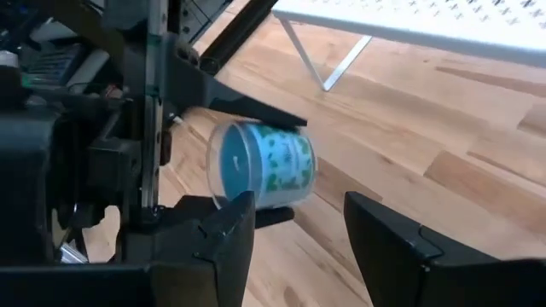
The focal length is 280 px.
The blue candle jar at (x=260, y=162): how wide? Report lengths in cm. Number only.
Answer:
4.3
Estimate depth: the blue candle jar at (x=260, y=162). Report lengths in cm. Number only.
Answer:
13.1
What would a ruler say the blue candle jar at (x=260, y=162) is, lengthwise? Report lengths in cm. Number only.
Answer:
6.3
